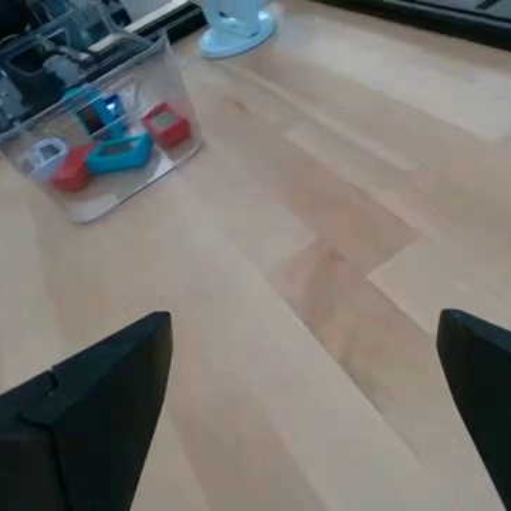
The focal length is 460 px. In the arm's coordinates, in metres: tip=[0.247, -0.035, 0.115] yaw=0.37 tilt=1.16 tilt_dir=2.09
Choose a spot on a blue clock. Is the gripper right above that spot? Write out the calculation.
Blue clock: pixel (119, 155)
Spot straight below the gripper: (392, 497)
Offset right in the picture ≈ -0.195 m
Offset up in the picture ≈ 0.313 m
Picture right, in the arm's axes = (cos(yaw), sin(yaw)) = (cos(0.37), sin(0.37)) = (0.932, 0.362)
Picture up, in the arm's axes = (-sin(yaw), cos(yaw)) = (-0.362, 0.932)
Move = offset right × picture right + offset up × picture up = -0.195 × (0.932, 0.362) + 0.313 × (-0.362, 0.932) = (-0.295, 0.221) m
New position = tip + move = (0.247, -0.035) + (-0.295, 0.221) = (-0.048, 0.186) m
Length of the move = √((-0.295)² + 0.221²) = 0.369 m
Lined up (within 0.02 m)? 0.369 ≥ 0.02, so no
